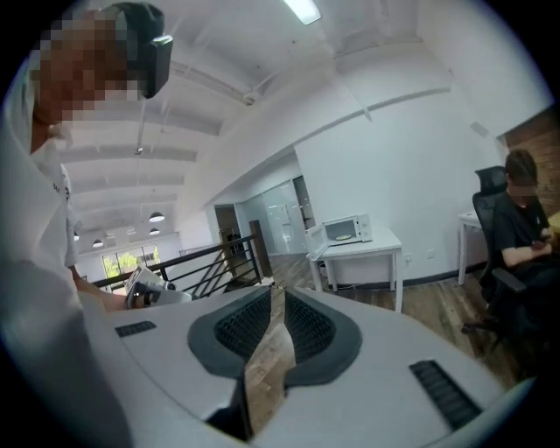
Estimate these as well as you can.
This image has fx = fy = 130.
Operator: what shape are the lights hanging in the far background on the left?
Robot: They look like round domes.
Operator: how far the white table at x=376, y=251 from the white microwave at x=347, y=230
Answer in cm. A rough figure will do.
Robot: roughly 38 centimeters
Operator: Order the white microwave at x=347, y=230 and the white table at x=376, y=251 by distance to the camera: which is closest?
Robot: the white table
Operator: How far apart are the spot at pixel x=238, y=227 and the spot at pixel x=395, y=194 in real space, point to point (cm)? A rough figure will do.
Robot: roughly 528 centimeters
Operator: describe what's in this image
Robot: A fisheye view of a bright indoor space with a gripper's dark jaws in front, a person in a white top and headgear close by on the left, a microwave with its door open on a white table, and someone in black seated at the right.
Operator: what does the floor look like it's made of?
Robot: It looks like wood or wood-look planks.
